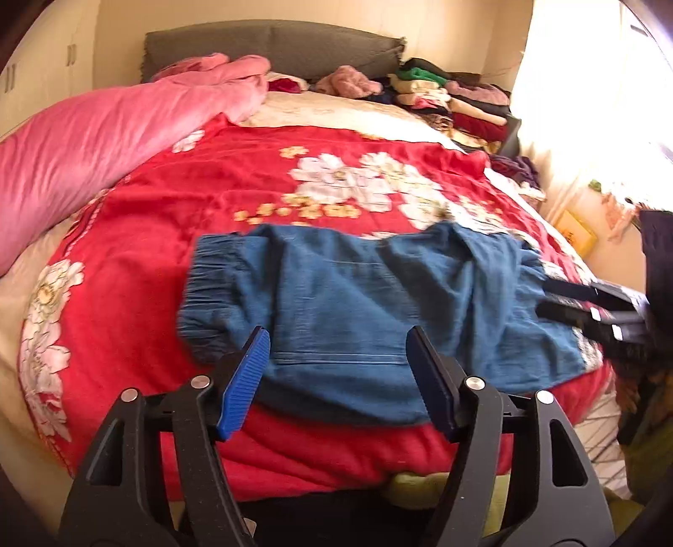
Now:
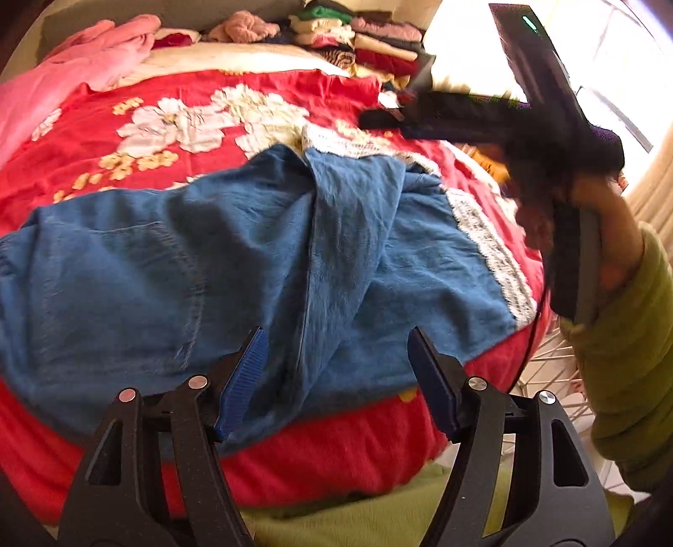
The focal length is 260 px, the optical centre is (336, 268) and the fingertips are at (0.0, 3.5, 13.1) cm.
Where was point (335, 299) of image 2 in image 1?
[488, 332]
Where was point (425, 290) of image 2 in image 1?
[533, 333]
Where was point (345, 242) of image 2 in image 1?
[493, 297]
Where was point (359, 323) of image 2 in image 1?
[497, 349]
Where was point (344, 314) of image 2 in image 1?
[491, 342]
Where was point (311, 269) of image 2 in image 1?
[475, 311]
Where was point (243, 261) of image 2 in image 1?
[443, 302]
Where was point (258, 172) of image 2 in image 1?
[432, 239]
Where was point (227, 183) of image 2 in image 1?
[414, 244]
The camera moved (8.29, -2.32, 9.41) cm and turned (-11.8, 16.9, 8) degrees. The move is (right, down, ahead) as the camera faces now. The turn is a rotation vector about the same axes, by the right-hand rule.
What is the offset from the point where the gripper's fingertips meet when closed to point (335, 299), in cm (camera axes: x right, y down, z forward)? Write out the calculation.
Match in image 1: (488, 332)
Lens distortion: too large to triangulate
Depth ≈ 16.8 cm
Right of the camera = (x - centre x) × depth / focal length = (335 - 336) × 16.8 / 260 = -0.1 cm
Down from the camera = (y - centre y) × depth / focal length = (299 - 268) × 16.8 / 260 = 2.0 cm
Offset = (right, down, depth) - fingertips = (-0.1, 2.0, 16.8) - (0.0, 3.5, 13.1) = (-0.1, -1.5, 3.7) cm
Between the fingers? no
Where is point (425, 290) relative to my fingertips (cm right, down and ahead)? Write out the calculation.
Match in image 1: (533, 333)
Lens distortion: too large to triangulate
Depth ≈ 19.7 cm
Right of the camera ≈ 7.0 cm
Down from the camera ≈ 1.7 cm
Offset = (right, down, depth) - fingertips = (7.0, 1.7, 19.7) - (0.0, 3.5, 13.1) = (7.0, -1.8, 6.6) cm
Between the fingers? no
